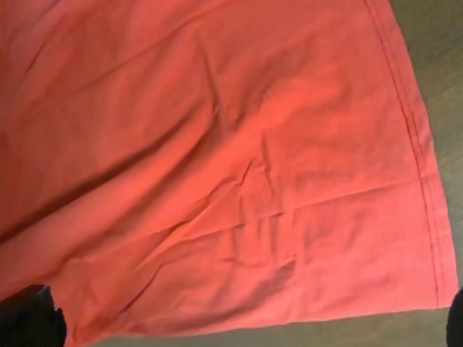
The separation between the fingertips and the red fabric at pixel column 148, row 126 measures thirty-eight centimetres.
